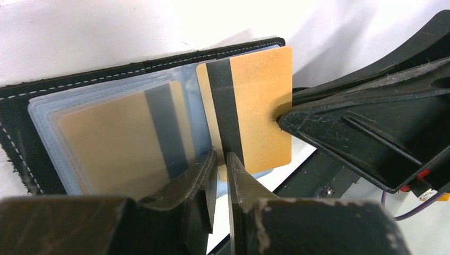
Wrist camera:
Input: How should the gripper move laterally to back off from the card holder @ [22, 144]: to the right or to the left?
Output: right
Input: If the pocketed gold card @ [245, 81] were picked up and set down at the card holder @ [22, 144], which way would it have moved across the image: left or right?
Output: left
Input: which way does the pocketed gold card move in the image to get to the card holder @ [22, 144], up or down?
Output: down
